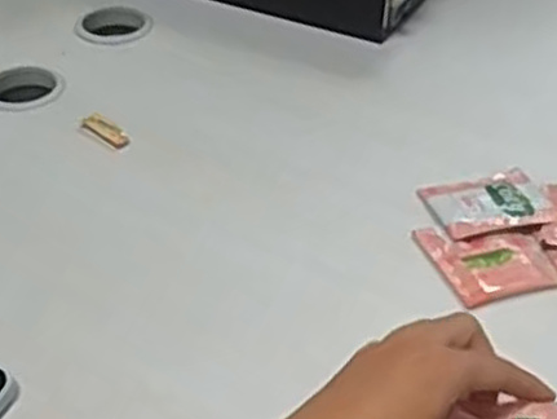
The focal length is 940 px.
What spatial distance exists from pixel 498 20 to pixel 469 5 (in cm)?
3.3

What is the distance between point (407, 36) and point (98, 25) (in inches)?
10.55

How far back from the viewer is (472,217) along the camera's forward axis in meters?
0.630

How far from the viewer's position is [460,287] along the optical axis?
0.583m

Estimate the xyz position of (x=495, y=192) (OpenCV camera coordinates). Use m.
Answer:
(0.145, -0.011, 0.649)

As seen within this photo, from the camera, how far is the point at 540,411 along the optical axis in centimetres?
48.1

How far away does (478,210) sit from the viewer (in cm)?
63.5

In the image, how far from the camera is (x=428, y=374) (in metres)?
0.437

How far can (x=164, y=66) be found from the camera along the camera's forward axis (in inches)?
31.58

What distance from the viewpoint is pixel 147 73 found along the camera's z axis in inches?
31.24

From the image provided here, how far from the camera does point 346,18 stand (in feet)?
2.717

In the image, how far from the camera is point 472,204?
640 millimetres

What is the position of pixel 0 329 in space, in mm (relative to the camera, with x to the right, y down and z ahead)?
(-166, 71, 553)

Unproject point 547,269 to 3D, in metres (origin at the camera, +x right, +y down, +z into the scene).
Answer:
(0.165, 0.038, 0.595)
